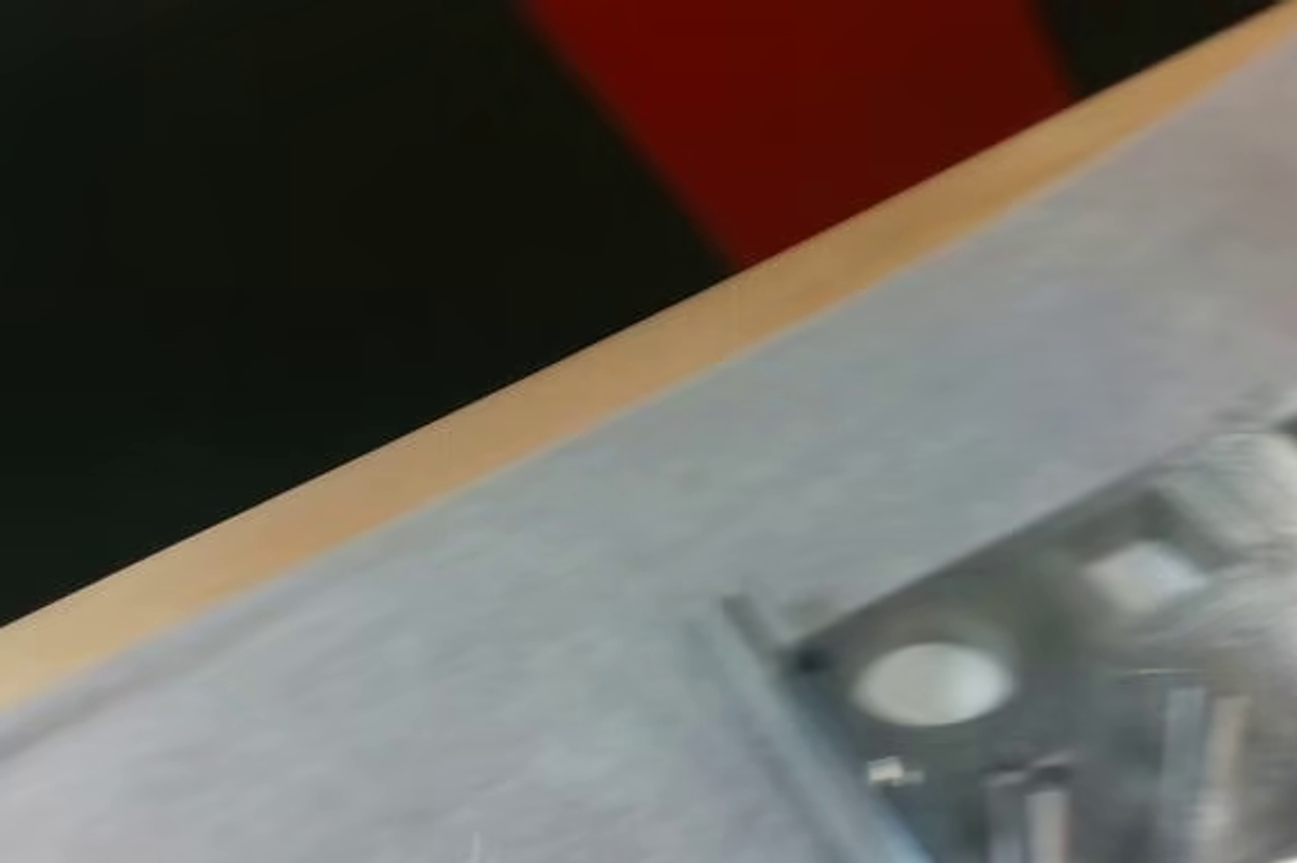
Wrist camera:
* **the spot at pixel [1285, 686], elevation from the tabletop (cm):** 5
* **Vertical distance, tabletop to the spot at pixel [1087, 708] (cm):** 5
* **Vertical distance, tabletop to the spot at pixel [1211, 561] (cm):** 5
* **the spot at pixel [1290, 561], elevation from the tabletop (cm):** 5
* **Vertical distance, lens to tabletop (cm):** 37
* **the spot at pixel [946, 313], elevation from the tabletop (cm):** 0
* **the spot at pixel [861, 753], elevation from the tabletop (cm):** 5
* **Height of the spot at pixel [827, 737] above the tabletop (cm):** 5
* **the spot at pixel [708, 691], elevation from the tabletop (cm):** 0
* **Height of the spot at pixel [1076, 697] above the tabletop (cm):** 5
